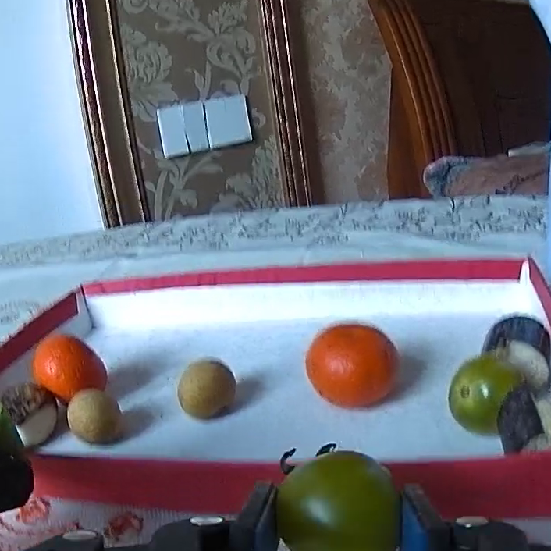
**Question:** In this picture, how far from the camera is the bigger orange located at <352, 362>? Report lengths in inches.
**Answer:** 10.3 in.

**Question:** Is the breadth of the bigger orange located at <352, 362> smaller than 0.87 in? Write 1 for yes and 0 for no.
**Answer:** 0

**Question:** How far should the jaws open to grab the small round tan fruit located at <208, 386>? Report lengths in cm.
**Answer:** 2.9 cm.

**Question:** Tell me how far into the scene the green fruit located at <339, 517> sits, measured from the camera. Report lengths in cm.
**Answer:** 12.5 cm.

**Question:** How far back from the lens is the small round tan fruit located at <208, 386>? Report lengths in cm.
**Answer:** 27.6 cm.

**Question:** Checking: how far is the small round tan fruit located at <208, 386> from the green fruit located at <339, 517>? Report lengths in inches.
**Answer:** 6.5 in.

